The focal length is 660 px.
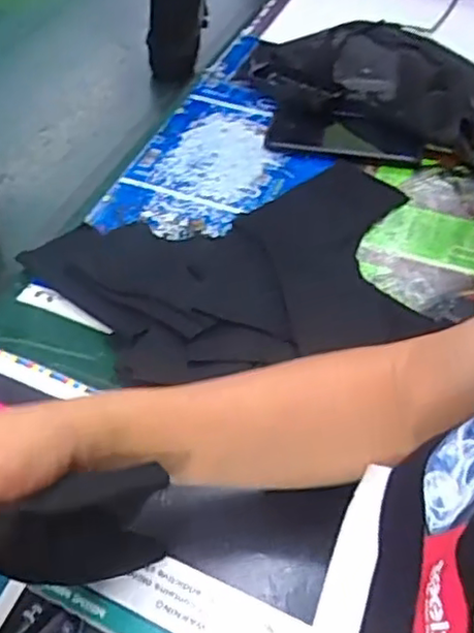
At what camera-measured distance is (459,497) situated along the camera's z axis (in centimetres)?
29.0

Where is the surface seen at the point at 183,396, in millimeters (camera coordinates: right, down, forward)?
(-33, 47, 385)

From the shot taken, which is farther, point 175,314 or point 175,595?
point 175,314

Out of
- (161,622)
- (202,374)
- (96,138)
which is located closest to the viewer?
(161,622)

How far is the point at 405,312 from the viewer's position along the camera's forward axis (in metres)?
0.570

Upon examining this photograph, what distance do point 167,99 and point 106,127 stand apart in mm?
80

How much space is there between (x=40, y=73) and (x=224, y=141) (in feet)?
0.987

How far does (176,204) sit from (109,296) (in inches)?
5.86

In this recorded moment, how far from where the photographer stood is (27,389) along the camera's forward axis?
51.4cm

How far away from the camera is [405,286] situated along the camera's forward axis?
60.4cm

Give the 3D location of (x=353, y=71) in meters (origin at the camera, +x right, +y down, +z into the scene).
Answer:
(0.121, -0.269, 0.772)

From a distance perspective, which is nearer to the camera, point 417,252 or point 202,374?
point 202,374

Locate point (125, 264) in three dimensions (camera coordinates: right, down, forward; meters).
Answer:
(-0.104, -0.047, 0.596)

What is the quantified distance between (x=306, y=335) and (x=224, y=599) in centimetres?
20.7

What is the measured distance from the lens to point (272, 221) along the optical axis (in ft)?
2.103

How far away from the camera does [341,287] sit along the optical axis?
0.591 meters

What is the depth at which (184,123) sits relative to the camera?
2.493 feet

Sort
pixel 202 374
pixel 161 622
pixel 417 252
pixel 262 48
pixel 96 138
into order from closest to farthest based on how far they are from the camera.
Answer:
pixel 161 622
pixel 202 374
pixel 417 252
pixel 96 138
pixel 262 48

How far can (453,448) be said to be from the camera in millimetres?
300

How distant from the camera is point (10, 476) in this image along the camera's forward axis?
0.303 metres

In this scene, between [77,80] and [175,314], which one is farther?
[77,80]

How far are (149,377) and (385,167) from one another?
1.175 feet

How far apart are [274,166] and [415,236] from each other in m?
0.164
